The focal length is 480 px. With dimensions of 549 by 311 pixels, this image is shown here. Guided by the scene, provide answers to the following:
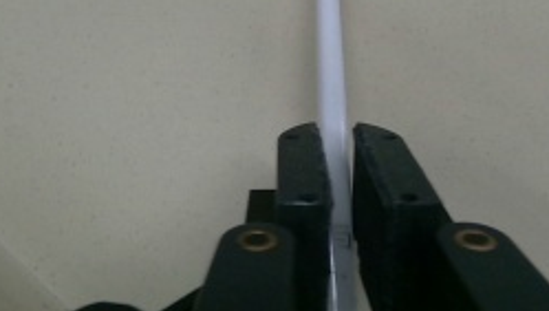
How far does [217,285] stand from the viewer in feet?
0.202

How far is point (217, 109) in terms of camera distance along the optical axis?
132mm

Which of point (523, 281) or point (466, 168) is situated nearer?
point (523, 281)

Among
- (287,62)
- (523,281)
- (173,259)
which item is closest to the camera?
(523,281)

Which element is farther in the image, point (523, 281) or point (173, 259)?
point (173, 259)

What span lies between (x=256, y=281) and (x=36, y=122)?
0.095 m

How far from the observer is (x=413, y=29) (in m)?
0.143

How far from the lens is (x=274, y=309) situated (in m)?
0.057

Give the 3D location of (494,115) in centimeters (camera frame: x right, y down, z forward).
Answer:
(6.2, -1.1, 13.1)

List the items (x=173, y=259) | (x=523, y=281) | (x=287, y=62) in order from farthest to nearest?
(x=287, y=62)
(x=173, y=259)
(x=523, y=281)

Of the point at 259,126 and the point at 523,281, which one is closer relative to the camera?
the point at 523,281

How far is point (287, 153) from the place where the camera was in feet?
0.292

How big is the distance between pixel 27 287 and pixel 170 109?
2.16 inches

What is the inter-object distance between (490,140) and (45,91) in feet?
0.404

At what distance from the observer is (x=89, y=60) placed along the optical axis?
13.8cm

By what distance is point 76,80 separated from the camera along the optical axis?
136 mm

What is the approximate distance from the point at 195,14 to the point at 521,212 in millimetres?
107

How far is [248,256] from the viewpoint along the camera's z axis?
2.63 inches

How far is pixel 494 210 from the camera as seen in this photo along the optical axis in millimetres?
120

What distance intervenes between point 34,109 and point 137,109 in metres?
0.028

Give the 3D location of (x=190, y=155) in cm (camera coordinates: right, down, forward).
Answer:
(-2.2, 0.0, 12.7)

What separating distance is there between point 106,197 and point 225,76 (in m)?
0.046

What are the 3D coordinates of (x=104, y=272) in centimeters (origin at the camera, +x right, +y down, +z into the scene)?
(-4.0, 2.7, 11.5)
